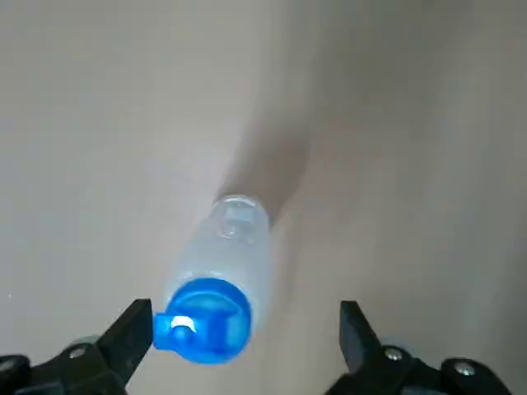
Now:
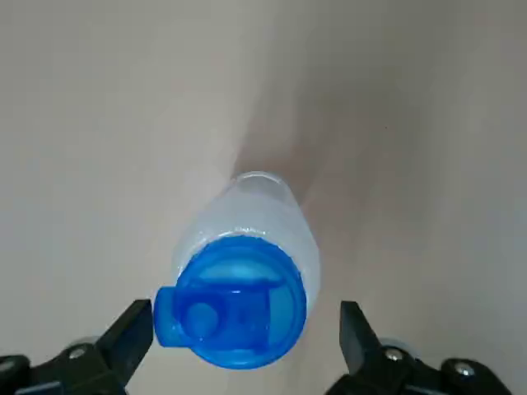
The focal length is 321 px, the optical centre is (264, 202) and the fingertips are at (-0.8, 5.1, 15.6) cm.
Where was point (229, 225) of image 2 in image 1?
[203, 267]
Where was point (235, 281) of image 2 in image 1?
[206, 311]
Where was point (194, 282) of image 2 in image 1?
[178, 311]
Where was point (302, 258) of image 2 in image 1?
[254, 293]
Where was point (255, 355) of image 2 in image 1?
[219, 356]
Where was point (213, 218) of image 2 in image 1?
[194, 258]
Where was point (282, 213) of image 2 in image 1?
[245, 255]
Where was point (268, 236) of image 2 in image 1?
[232, 277]
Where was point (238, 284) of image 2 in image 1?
[208, 313]
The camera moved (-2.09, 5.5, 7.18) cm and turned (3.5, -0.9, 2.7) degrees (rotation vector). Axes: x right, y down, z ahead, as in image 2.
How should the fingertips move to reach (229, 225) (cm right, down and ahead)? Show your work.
Same point in image 1: (203, 267)
Lens distortion: small
Without the rotation = (203, 267) rotated by (-3.5, 0.9, -2.7) degrees = (211, 290)
Parallax in y = 290 - 225 = 65 px
Pixels from centre = 290 - 202 = 88 px
Depth = (focal length · move down - pixels from centre · move ahead) / parallax = (321 · 5.5 - 88 · 7.18) / 65 = (1765.5 - 631.84) / 65 = 1133.66 / 65 = 17.4 cm
Right of the camera = (x - centre x) · depth / focal length = (229 - 264) · 17.4 / 321 = -1.9 cm
Down from the camera = (y - centre y) · depth / focal length = (225 - 202) · 17.4 / 321 = 1.2 cm
From the fingertips = (right, down, depth) - fingertips = (-1.9, 1.2, 17.4) - (-0.8, 5.1, 15.6) = (-1.1, -3.9, 1.8) cm
Between the fingers? no
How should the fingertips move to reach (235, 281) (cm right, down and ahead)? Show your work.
Same point in image 1: (206, 311)
Lens distortion: small
Without the rotation = (206, 311) rotated by (-3.5, 0.9, -2.7) degrees = (216, 336)
Parallax in y = 336 - 281 = 55 px
Pixels from centre = 336 - 202 = 134 px
Depth = (focal length · move down - pixels from centre · move ahead) / parallax = (321 · 5.5 - 134 · 7.18) / 55 = (1765.5 - 962.12) / 55 = 803.38 / 55 = 14.6 cm
Right of the camera = (x - centre x) · depth / focal length = (235 - 264) · 14.6 / 321 = -1.3 cm
Down from the camera = (y - centre y) · depth / focal length = (281 - 202) · 14.6 / 321 = 3.6 cm
From the fingertips = (right, down, depth) - fingertips = (-1.3, 3.6, 14.6) - (-0.8, 5.1, 15.6) = (-0.5, -1.5, -1.0) cm
Between the fingers? maybe
